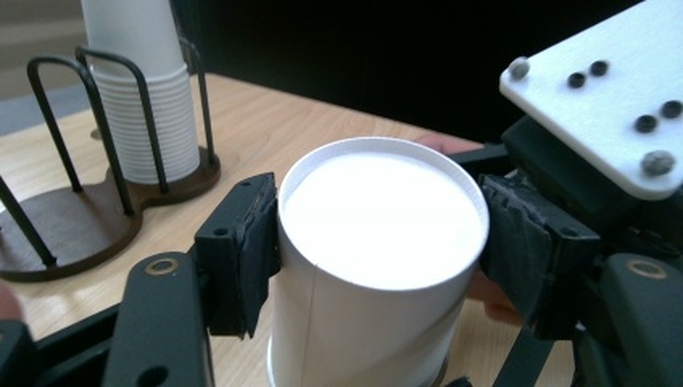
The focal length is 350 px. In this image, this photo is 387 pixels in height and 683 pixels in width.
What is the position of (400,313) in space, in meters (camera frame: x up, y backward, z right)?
(-0.027, -0.080, 0.013)

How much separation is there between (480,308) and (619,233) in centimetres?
16.7

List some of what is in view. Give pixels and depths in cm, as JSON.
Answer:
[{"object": "cup", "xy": [379, 266], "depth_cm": 8.1}]

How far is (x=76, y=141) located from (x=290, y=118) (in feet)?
0.866

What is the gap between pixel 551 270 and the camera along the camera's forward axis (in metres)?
0.070

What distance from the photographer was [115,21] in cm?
25.8

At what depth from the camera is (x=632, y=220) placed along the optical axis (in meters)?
0.101

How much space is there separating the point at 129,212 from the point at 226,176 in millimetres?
103

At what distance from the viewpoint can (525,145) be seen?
11.1 centimetres

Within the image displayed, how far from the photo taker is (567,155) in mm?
102

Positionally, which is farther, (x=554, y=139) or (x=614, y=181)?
(x=554, y=139)

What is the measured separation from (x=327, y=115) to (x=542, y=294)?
48.7cm

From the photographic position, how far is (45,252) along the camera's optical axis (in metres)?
0.239

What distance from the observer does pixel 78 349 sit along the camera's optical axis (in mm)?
62

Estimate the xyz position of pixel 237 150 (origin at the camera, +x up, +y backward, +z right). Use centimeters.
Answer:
(5.1, -41.9, -12.4)

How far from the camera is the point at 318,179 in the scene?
0.101 meters

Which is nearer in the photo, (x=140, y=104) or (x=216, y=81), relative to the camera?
(x=140, y=104)
